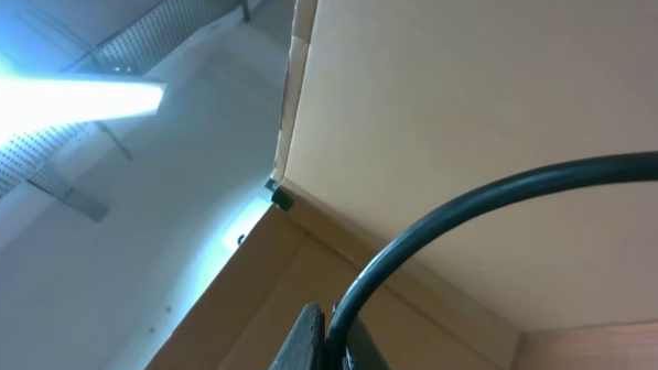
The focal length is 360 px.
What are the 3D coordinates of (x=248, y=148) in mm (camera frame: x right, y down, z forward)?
(-550, -252, 2453)

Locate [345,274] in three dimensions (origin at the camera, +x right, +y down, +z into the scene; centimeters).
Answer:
(4.4, 23.9, 95.0)

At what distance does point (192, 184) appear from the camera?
2.337 m

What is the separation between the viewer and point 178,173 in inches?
92.59

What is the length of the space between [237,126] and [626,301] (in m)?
2.295

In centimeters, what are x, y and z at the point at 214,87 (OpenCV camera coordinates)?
(-82.3, -70.0, 257.4)

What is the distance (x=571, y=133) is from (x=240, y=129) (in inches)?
89.22

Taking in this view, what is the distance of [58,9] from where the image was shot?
1.729 meters

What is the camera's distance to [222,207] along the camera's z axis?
2.302 metres

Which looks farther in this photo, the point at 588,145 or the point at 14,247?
the point at 14,247

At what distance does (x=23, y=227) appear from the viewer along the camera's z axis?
2.120m

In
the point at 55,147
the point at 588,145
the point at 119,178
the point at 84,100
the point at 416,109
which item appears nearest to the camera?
the point at 588,145

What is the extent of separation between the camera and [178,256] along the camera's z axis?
217.0 centimetres

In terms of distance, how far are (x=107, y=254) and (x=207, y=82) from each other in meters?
1.326

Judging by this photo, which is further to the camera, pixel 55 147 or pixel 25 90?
pixel 55 147

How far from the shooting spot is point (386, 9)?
0.461 meters

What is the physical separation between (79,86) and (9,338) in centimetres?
147.5

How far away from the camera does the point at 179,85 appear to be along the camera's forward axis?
99.55 inches

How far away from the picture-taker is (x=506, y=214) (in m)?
0.629

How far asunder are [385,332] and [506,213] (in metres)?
0.458

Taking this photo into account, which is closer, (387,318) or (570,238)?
(570,238)

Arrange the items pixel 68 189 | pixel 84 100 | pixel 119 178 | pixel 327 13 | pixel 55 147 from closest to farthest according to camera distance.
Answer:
1. pixel 327 13
2. pixel 84 100
3. pixel 55 147
4. pixel 68 189
5. pixel 119 178

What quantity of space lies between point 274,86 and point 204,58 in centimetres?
53.9
